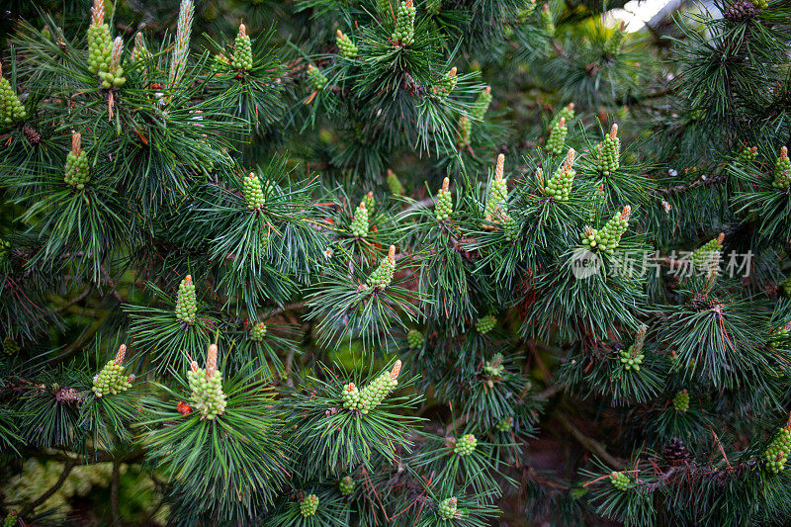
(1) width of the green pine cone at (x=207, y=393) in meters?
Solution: 0.025m or so.
